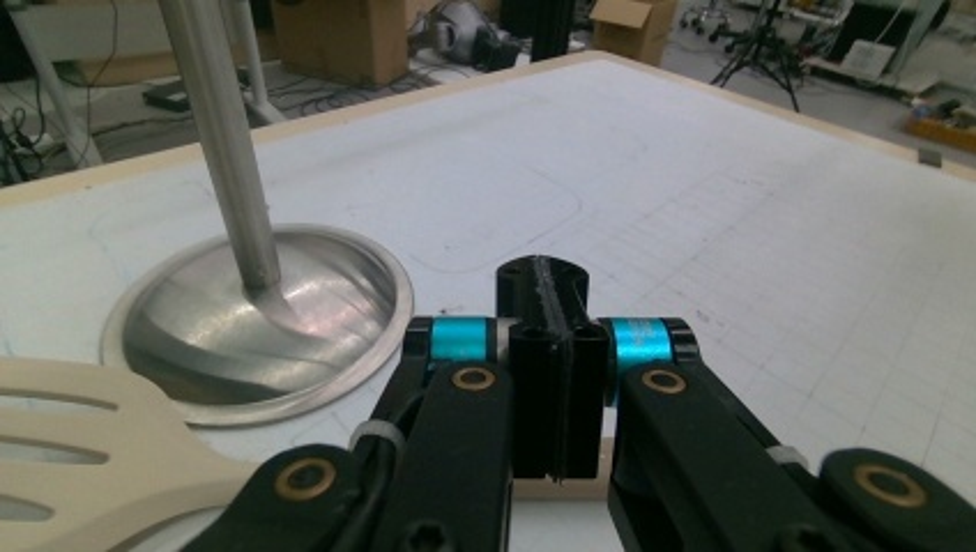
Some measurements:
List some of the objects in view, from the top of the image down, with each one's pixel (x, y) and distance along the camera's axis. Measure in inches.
black tripod: [763, 35], 101.2 in
cardboard box: [353, 42], 86.6 in
stainless steel utensil stand: [258, 325], 9.4 in
beige slotted spatula: [148, 470], 7.3 in

